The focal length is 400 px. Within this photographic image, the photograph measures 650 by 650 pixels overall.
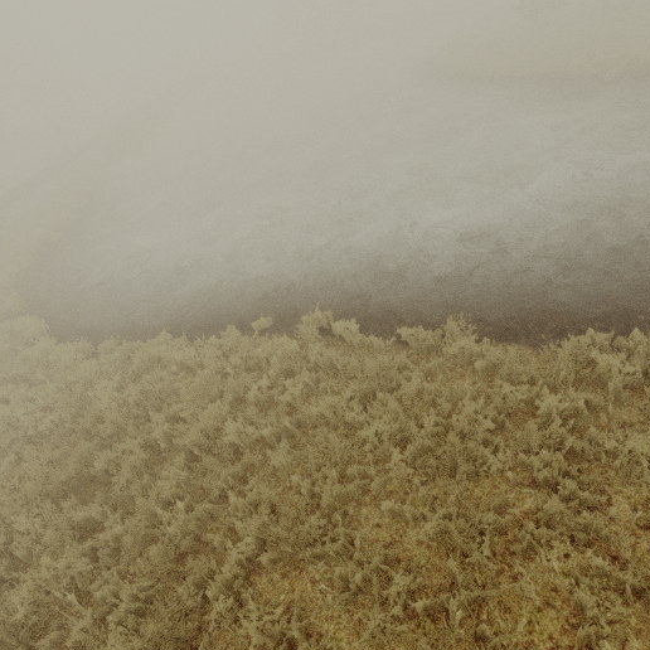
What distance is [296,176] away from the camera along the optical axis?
16351mm

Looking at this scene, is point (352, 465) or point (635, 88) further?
point (635, 88)

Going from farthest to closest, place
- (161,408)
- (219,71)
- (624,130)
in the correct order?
1. (219,71)
2. (624,130)
3. (161,408)

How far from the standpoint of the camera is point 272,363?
746 cm

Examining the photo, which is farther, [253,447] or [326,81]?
[326,81]

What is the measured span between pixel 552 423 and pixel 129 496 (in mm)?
5917

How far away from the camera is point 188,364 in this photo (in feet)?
27.2

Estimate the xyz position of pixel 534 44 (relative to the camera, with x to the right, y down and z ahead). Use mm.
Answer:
(11512, -15367, 20763)

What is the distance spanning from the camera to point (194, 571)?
190 inches

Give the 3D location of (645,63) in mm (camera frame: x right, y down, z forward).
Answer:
(12782, -10422, 14815)

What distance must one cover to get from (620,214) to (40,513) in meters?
12.0

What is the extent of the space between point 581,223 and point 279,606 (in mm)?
9041

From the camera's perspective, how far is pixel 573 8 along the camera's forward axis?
26.6 m

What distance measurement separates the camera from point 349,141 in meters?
18.2

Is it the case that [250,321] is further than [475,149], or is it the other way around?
[475,149]

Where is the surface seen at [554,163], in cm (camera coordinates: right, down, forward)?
(665, -468, 1101)

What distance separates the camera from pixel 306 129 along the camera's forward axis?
72.9 ft

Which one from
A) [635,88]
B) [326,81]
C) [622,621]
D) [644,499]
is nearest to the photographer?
[622,621]

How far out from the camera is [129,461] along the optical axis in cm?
612

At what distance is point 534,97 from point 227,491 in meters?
18.2
